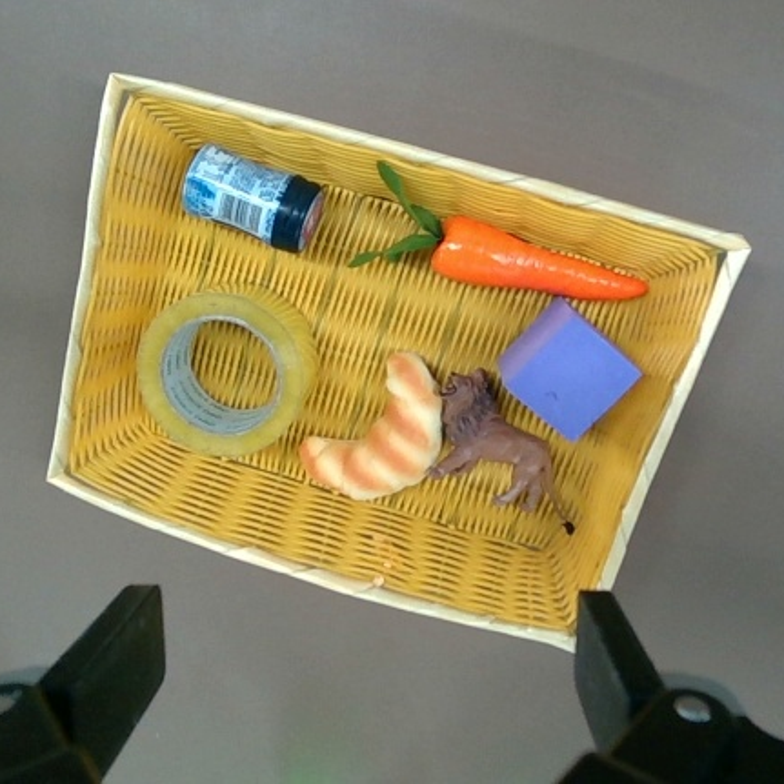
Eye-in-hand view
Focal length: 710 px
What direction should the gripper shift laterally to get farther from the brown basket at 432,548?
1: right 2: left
2
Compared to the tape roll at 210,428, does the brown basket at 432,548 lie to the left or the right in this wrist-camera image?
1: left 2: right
2
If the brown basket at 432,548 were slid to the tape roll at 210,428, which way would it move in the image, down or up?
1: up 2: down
1
